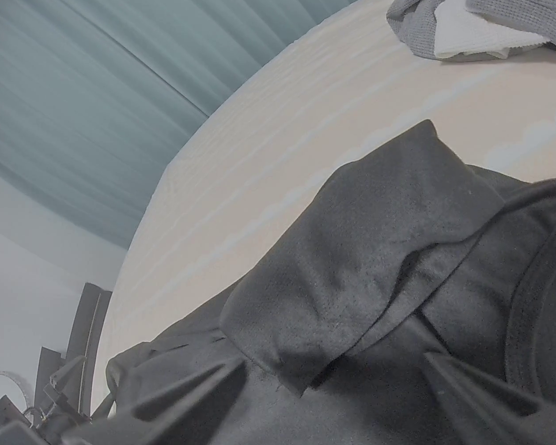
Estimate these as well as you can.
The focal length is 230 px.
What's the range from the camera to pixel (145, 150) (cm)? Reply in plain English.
The distance between the lens and pixel (145, 150) is 146.2cm.
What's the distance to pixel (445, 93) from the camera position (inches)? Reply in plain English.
Pixel (445, 93) lies at roughly 5.2in from the camera.
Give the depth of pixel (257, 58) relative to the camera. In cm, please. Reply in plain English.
The depth of pixel (257, 58) is 110.8cm.
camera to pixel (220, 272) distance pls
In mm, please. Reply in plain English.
Pixel (220, 272) lies at roughly 217mm from the camera.
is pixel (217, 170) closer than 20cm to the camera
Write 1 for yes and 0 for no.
0
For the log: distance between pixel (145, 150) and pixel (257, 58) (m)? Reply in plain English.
The actual distance between pixel (145, 150) and pixel (257, 58) is close to 0.927m.
